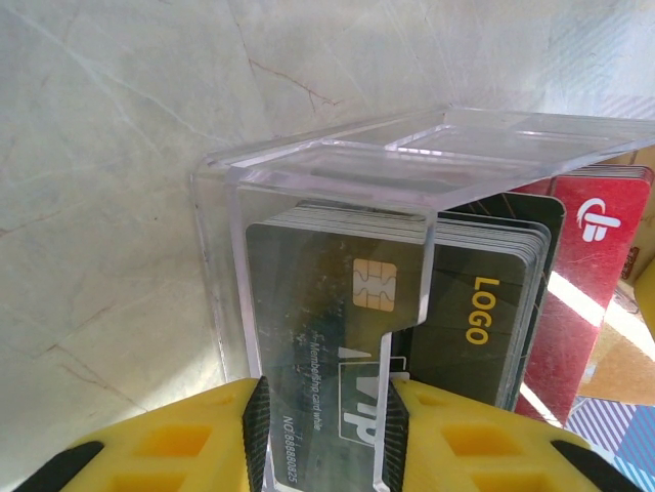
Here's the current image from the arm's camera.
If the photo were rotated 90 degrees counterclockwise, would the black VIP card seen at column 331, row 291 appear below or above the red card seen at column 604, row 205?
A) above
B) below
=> B) below
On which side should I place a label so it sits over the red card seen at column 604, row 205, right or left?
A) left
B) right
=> B) right
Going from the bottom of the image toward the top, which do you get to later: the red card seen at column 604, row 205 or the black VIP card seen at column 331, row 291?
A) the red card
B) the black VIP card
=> A) the red card
